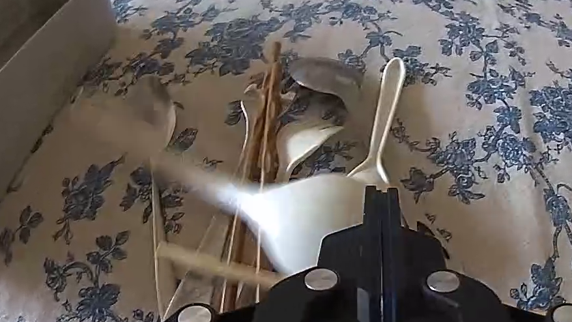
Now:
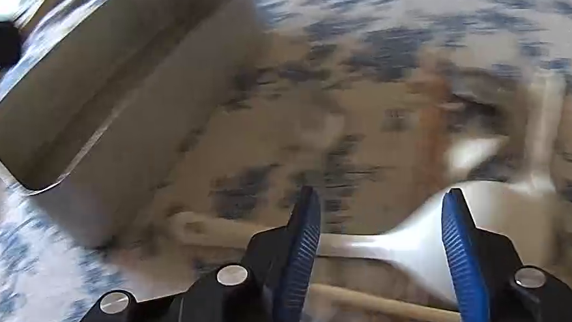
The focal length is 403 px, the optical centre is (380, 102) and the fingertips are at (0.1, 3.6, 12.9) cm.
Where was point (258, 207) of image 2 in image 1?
[102, 206]
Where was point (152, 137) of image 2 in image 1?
[4, 137]
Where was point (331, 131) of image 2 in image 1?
[170, 125]
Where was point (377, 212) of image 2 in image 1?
[211, 207]
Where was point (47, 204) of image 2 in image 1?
out of view
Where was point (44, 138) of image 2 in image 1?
out of view
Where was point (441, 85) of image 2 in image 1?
[280, 75]
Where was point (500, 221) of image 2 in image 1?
[336, 214]
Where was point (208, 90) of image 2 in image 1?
[57, 87]
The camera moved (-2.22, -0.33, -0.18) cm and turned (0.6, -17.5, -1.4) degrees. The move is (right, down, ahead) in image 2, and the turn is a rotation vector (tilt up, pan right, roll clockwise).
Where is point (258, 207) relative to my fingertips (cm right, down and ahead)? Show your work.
Same point in image 1: (102, 206)
Lens distortion: too large to triangulate
Depth ≈ 19.1 cm
Right of the camera ≈ -6.2 cm
Down from the camera ≈ 5.3 cm
From the fingertips = (right, down, depth) - fingertips = (-6.2, 5.3, 19.1) - (0.1, 3.6, 12.9) = (-6.3, 1.7, 6.2) cm
Between the fingers? no
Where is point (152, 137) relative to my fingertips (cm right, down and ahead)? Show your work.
Same point in image 1: (4, 137)
Lens distortion: too large to triangulate
Depth ≈ 19.1 cm
Right of the camera ≈ -12.3 cm
Down from the camera ≈ 1.9 cm
From the fingertips = (right, down, depth) - fingertips = (-12.3, 1.9, 19.1) - (0.1, 3.6, 12.9) = (-12.4, -1.7, 6.2) cm
Between the fingers? no
